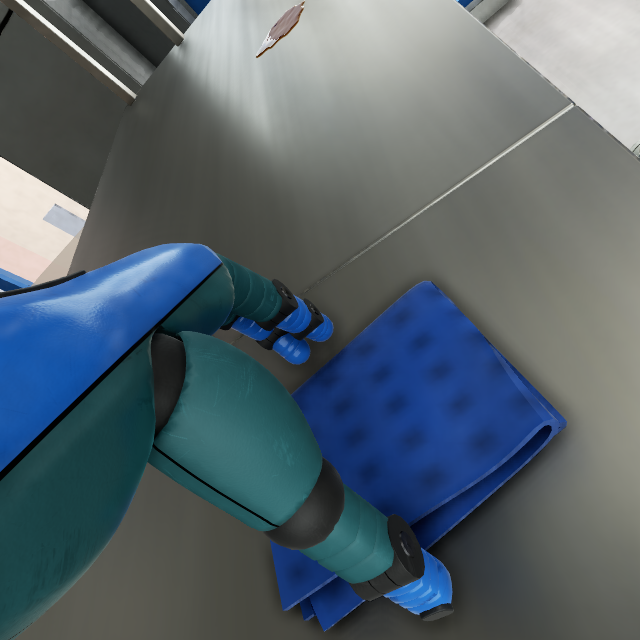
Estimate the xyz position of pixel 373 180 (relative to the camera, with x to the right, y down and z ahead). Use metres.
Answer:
(0.033, -0.087, 0.267)

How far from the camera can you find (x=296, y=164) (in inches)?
13.54

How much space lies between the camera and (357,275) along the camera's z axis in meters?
0.239

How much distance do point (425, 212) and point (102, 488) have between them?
0.201 m

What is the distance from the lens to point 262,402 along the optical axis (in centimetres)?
8.8

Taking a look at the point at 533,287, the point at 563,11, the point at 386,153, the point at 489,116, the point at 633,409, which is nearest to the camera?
the point at 633,409

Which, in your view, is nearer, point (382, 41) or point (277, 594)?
point (277, 594)

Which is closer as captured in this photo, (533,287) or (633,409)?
(633,409)

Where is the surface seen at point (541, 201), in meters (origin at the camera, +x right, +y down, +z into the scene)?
(0.095, -0.051, 0.182)

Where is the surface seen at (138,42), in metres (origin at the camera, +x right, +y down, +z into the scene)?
(-0.667, -1.020, 1.571)

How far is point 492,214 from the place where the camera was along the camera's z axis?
0.644ft

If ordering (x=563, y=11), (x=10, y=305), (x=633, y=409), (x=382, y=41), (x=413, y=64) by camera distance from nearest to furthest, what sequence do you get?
(x=10, y=305) → (x=633, y=409) → (x=413, y=64) → (x=382, y=41) → (x=563, y=11)

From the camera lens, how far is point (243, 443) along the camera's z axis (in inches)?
3.32

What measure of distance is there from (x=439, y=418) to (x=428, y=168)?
0.147 metres

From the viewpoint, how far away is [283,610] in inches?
6.48

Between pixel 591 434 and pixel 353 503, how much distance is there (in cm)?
8.2

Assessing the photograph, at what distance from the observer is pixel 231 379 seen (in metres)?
0.085

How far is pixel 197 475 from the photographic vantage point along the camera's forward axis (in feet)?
0.276

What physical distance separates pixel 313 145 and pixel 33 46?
1544 mm

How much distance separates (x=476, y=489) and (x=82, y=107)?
1823 mm

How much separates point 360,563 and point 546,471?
0.234 ft

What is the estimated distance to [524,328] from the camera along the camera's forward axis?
6.43 inches

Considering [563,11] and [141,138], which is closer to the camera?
[141,138]
